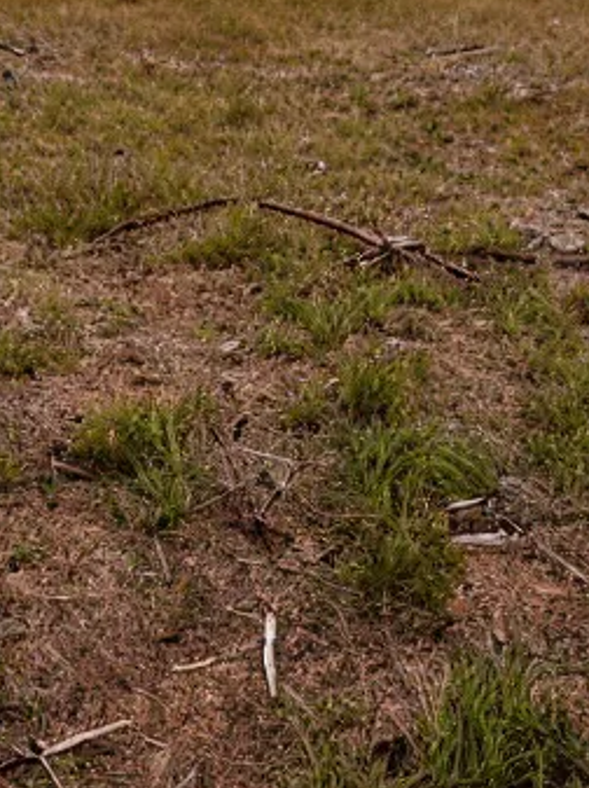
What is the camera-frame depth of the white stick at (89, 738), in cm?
245.7
